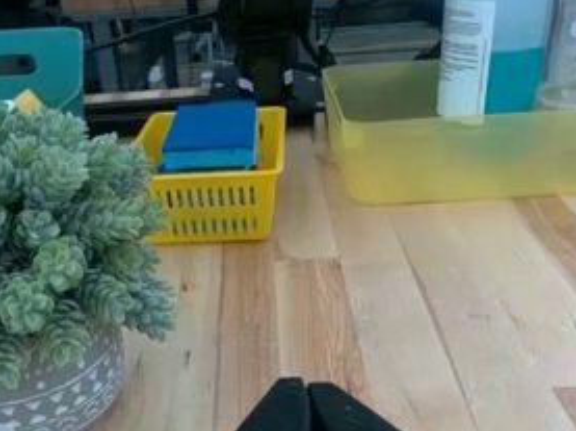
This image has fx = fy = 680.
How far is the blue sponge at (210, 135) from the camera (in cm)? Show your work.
Physical size: about 6.6 cm
Opposite edges: (167, 138), (259, 133)
Size in the image = sqrt((259 - 167)^2 + (138 - 133)^2) = 92 px
Depth = focal length * physical size / size in the image = 680 * 6.6 / 92 = 48.8 cm
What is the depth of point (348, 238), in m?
0.48
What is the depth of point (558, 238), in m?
0.46
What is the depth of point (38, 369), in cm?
27.1
